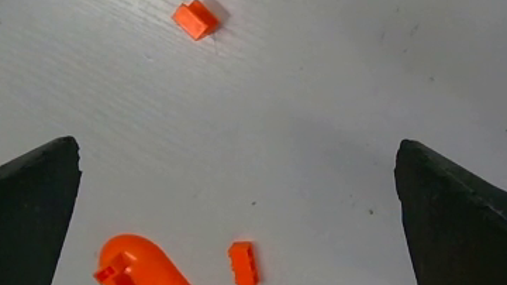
How much lateral travel brings the tool tip in line with the small orange brick near (195, 19)? A rough figure will do.
0.02 m to the left or so.
How much farther forward along the gripper's pointing direction is the small orange brick near (195, 19) than the fingertips? A rough figure will do.
0.10 m along the approach axis.
